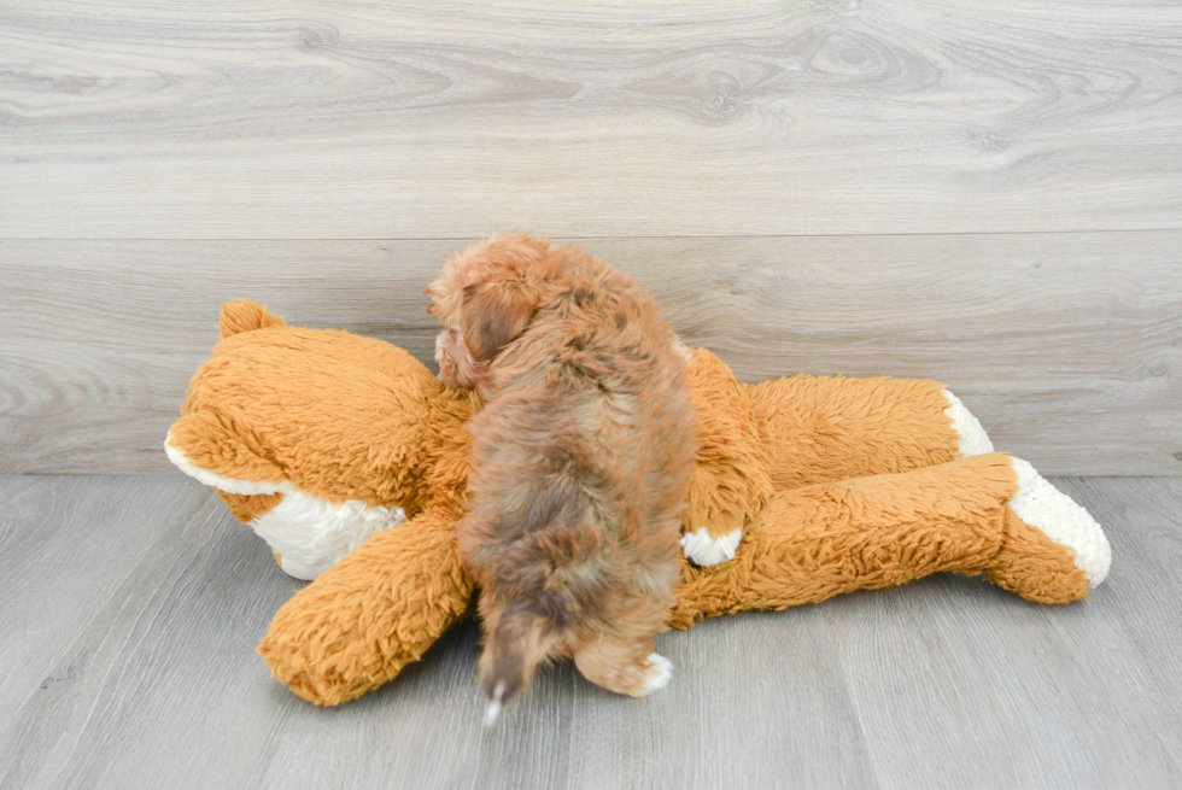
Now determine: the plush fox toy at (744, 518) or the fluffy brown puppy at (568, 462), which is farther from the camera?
the plush fox toy
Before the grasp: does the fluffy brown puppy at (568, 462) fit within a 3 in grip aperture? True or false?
false
